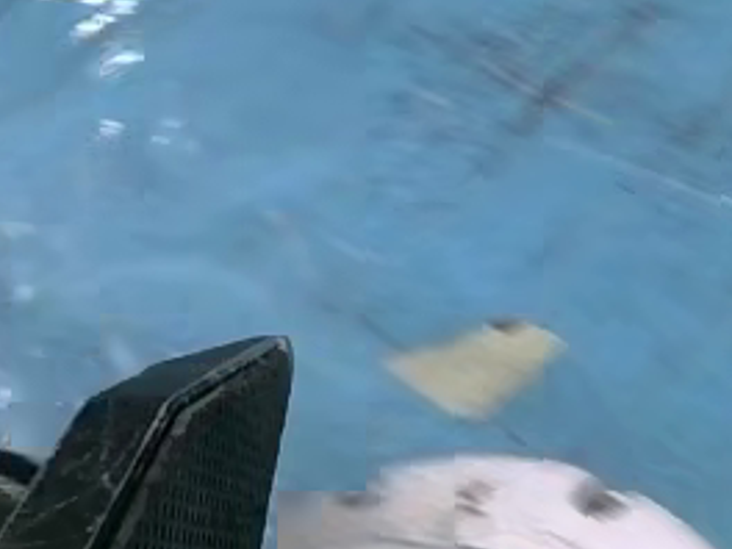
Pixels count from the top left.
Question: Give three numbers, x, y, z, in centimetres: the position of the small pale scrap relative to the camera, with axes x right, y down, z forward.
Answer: -1.0, 1.8, 20.8

